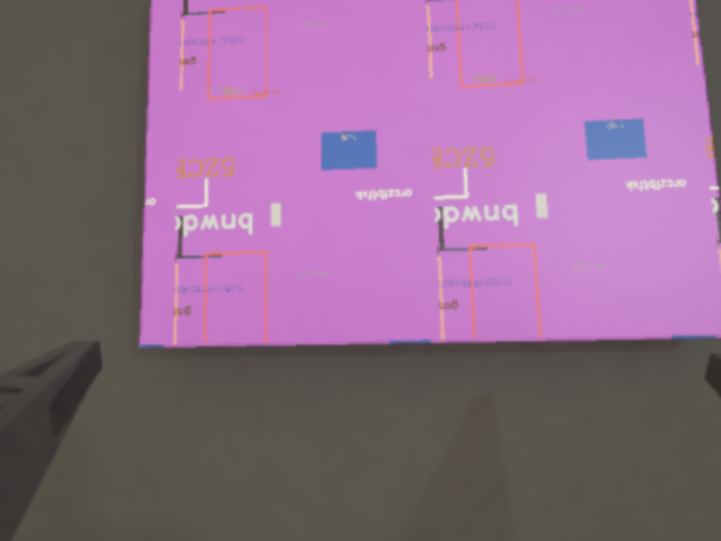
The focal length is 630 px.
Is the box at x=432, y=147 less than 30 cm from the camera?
yes

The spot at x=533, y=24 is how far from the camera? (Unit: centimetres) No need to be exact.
17 cm

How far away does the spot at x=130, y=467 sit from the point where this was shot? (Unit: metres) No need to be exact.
0.20 m

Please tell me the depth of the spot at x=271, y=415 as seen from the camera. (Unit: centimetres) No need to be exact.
19 cm

